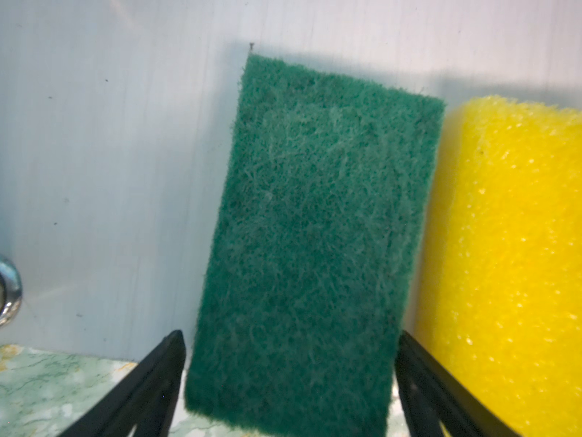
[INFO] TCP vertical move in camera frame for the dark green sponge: Up
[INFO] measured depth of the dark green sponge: 0.082 m
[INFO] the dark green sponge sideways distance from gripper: 0.012 m right
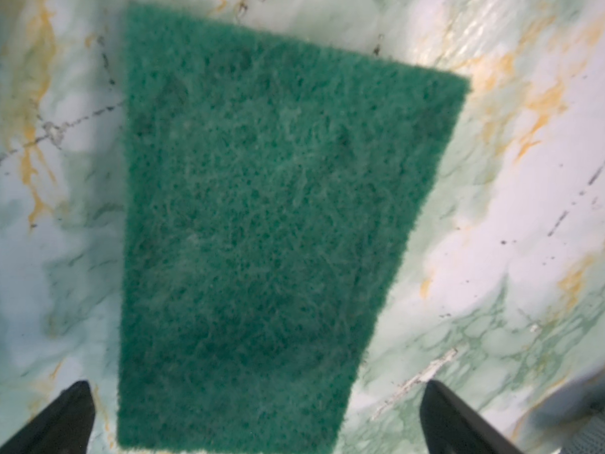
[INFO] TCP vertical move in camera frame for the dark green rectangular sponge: Up
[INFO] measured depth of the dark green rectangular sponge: 0.083 m
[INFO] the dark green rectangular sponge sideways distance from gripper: 0.006 m right
